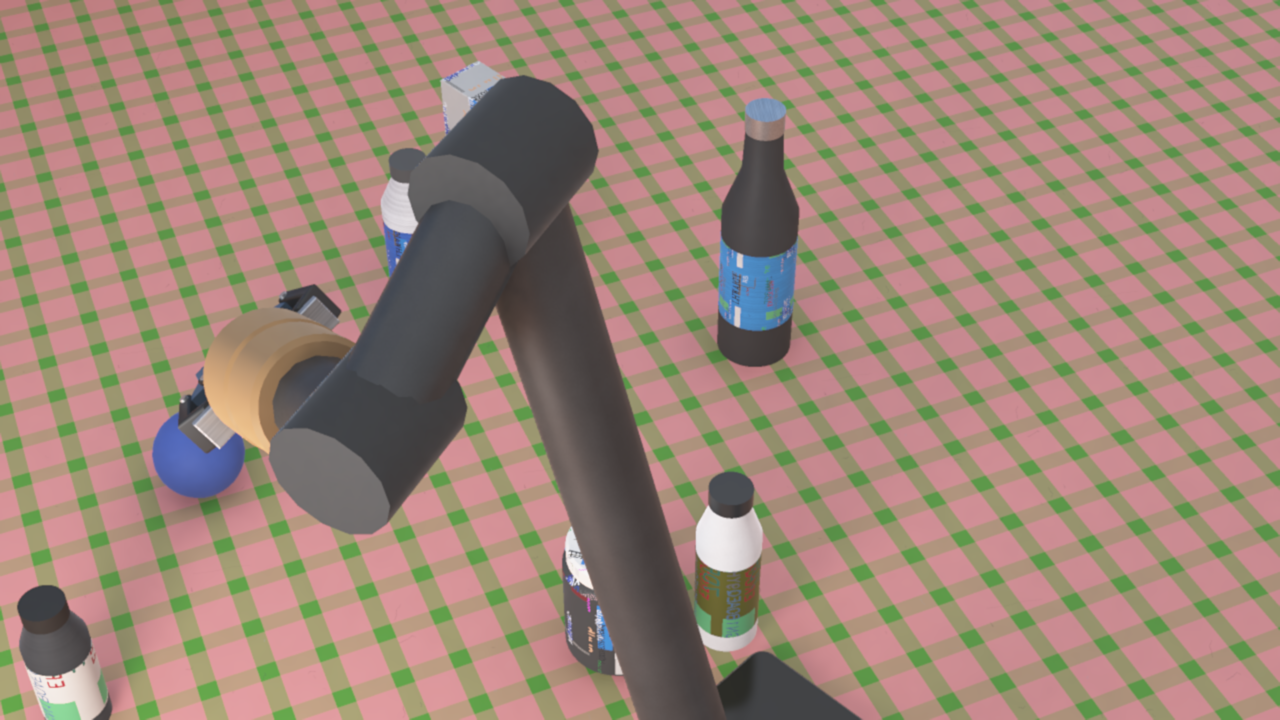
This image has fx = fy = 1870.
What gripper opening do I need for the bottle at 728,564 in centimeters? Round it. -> About 4 cm, judging by the image.
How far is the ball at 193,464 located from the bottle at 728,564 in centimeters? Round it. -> Estimated: 41 cm.
